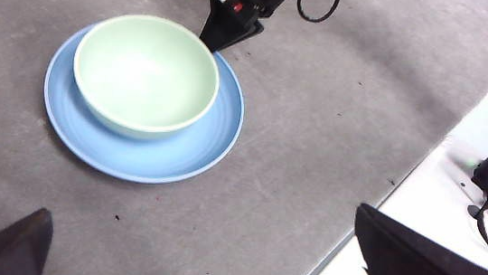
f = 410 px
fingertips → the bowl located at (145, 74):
359 millimeters
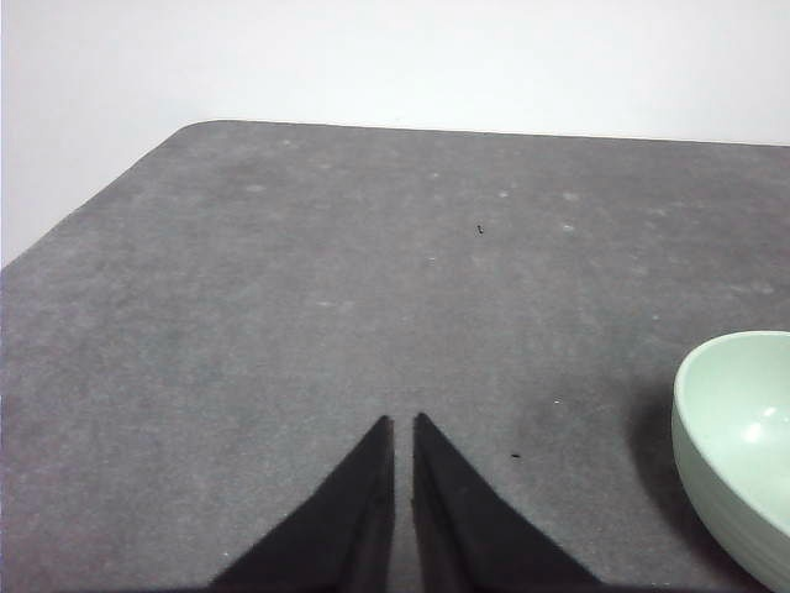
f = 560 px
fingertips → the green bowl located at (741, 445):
226 millimeters
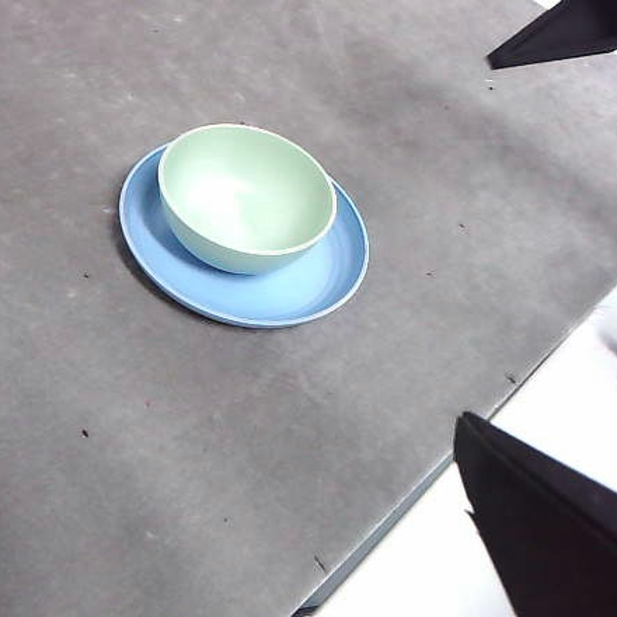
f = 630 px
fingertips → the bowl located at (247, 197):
419 millimeters
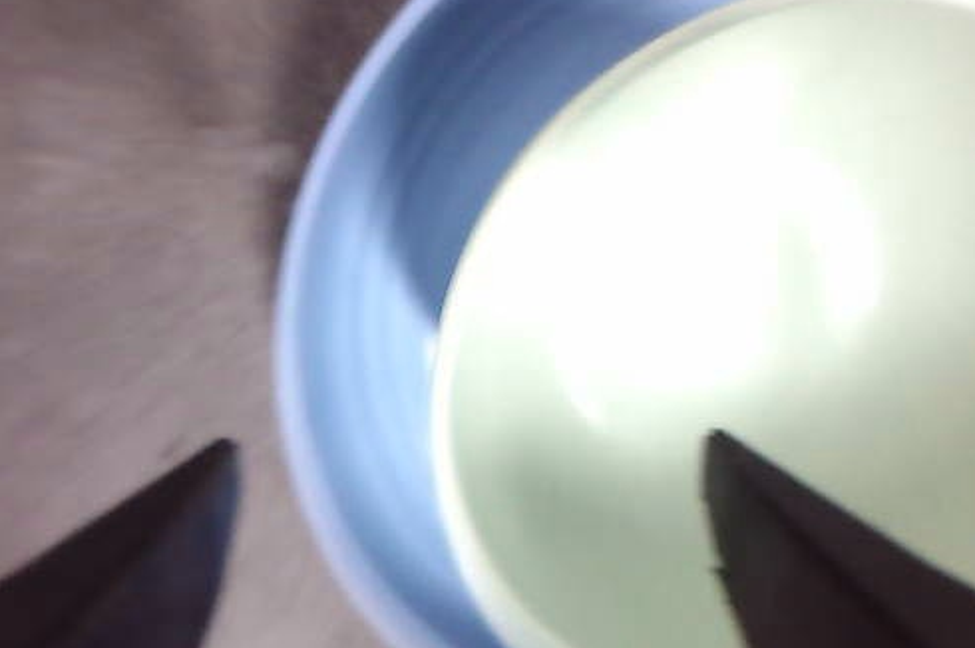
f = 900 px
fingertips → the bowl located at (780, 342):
108 millimeters
